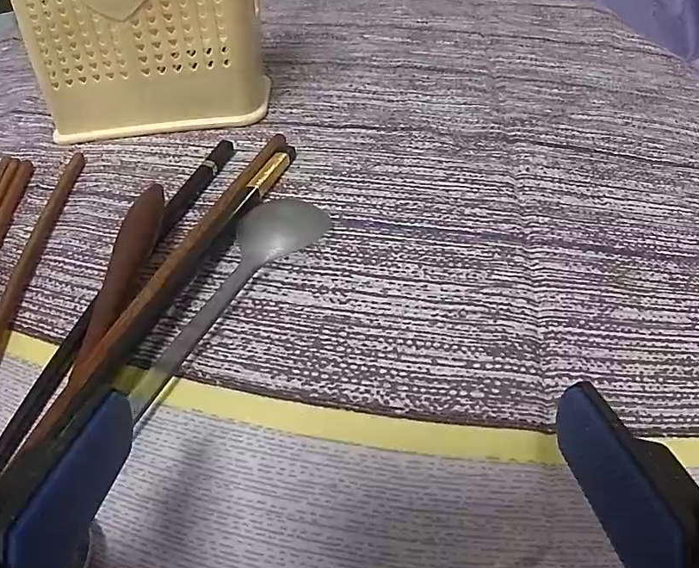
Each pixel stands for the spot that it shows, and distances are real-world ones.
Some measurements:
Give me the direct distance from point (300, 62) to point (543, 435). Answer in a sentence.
The distance is about 28.6 cm.
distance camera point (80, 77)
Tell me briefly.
25.0 cm or so.
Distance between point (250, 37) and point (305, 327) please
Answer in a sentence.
It's about 16.1 cm.
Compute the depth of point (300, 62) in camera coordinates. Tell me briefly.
33.5 cm, roughly.
